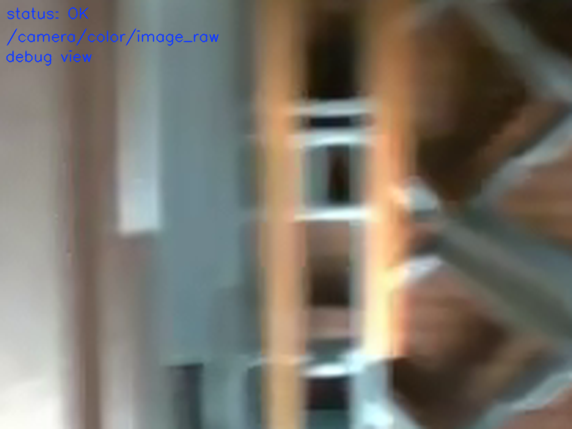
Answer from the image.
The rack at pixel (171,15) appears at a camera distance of 9.8 centimetres.
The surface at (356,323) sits 20.5 centimetres from the camera.
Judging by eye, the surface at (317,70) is 19.5 centimetres from the camera.
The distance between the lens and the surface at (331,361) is 19.9 centimetres.
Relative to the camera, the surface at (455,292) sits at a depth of 20.9 centimetres.
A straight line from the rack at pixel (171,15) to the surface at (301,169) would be 9.4 centimetres long.
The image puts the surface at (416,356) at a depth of 21.0 centimetres.
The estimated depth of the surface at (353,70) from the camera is 19.5 centimetres.
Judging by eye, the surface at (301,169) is 19.0 centimetres from the camera.
